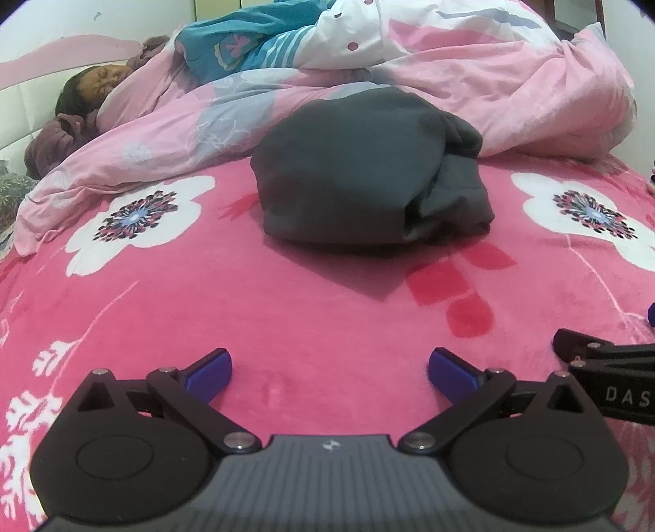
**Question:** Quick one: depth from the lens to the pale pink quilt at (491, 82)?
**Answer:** 38.7 centimeters

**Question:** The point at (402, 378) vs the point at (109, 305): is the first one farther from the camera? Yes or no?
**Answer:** no

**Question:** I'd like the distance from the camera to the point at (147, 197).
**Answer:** 38.9 centimeters

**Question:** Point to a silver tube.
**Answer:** I can't spot any silver tube.

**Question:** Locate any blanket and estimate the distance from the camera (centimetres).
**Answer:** (287, 311), 19.0 centimeters

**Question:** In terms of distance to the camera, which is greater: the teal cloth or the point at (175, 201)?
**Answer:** the teal cloth

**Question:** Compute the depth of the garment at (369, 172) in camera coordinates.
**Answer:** 17.8 centimeters

